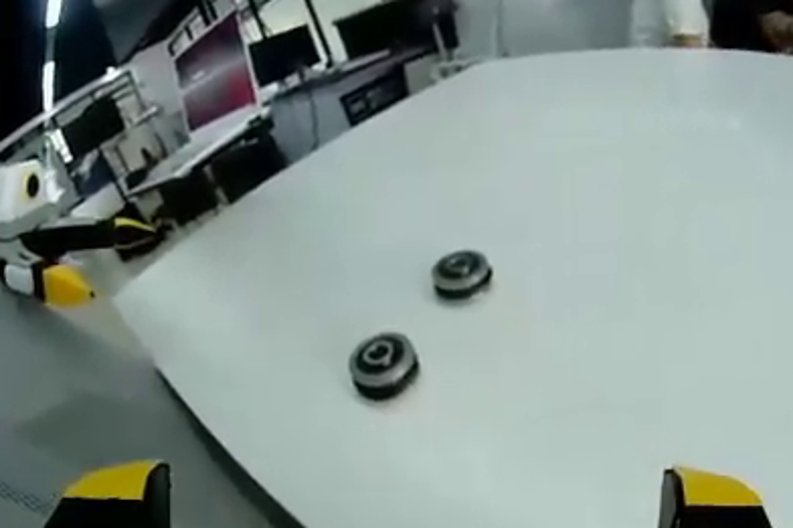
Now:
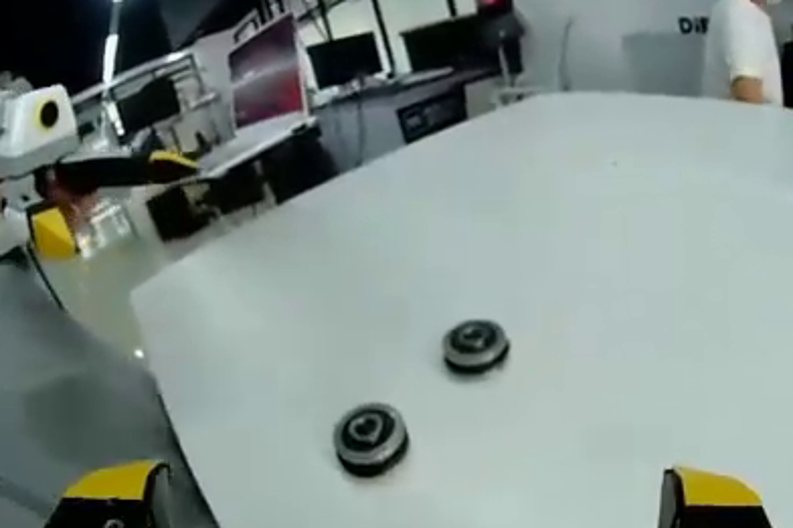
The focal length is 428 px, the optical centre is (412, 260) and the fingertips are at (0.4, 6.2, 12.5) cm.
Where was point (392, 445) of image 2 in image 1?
[404, 367]
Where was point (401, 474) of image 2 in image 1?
[414, 394]
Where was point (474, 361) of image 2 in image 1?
[461, 285]
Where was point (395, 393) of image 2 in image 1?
[399, 321]
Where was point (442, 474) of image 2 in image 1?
[450, 394]
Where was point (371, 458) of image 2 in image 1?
[385, 380]
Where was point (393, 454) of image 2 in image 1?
[405, 375]
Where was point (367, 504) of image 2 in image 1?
[388, 424]
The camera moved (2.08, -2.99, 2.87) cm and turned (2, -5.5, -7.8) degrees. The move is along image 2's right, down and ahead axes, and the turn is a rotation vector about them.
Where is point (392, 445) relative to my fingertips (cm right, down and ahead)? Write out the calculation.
In image 1: (404, 367)
Lens distortion: too large to triangulate
Depth ≈ 21.2 cm
Right of the camera ≈ -1.0 cm
Down from the camera ≈ 9.8 cm
Offset = (right, down, depth) − fingertips = (-1.0, 9.8, 21.2) − (0.4, 6.2, 12.5) = (-1.4, 3.6, 8.7) cm
Between the fingers? no
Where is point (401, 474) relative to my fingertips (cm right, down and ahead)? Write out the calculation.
In image 1: (414, 394)
Lens distortion: too large to triangulate
Depth ≈ 21.4 cm
Right of the camera ≈ -0.6 cm
Down from the camera ≈ 11.7 cm
Offset = (right, down, depth) − fingertips = (-0.6, 11.7, 21.4) − (0.4, 6.2, 12.5) = (-1.0, 5.5, 8.9) cm
Between the fingers? no
